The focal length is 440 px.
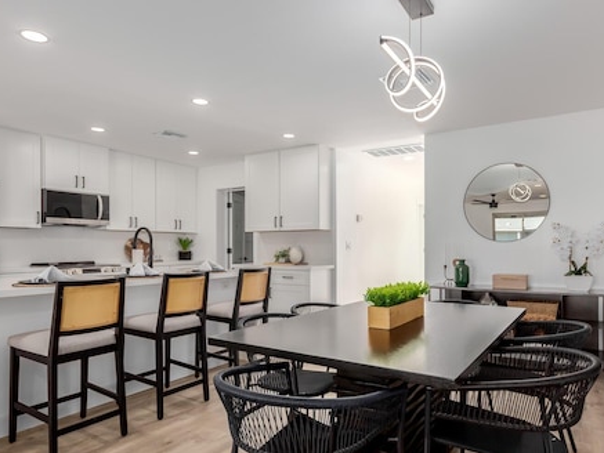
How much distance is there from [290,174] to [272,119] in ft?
4.32

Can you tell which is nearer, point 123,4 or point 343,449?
point 343,449

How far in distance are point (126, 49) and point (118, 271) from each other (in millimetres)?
3113

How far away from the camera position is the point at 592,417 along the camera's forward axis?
2.83 metres

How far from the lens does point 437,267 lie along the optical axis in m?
4.84

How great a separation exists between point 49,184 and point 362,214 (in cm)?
398

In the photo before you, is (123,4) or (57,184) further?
(57,184)

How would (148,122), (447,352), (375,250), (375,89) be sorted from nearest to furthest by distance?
(447,352), (375,89), (148,122), (375,250)

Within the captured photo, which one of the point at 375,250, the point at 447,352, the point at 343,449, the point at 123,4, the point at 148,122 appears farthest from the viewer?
the point at 375,250

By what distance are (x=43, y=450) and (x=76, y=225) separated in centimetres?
357

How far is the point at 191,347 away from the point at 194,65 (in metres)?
2.27

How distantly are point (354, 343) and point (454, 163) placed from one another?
3.65 m

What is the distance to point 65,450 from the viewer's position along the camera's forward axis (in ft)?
8.03

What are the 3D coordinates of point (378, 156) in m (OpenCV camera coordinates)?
(1.13, -1.01, 6.45)

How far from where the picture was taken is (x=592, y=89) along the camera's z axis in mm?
3550

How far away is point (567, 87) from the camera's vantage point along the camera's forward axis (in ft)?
11.6

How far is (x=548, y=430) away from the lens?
58.1 inches

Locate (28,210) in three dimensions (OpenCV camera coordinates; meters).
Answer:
(-3.04, -0.17, 4.96)

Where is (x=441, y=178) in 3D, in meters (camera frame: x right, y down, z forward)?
(1.57, -0.53, 4.88)

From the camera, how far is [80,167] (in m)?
5.43

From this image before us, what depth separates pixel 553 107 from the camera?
400 centimetres

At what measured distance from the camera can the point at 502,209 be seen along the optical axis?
4521mm

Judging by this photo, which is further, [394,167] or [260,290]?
[394,167]
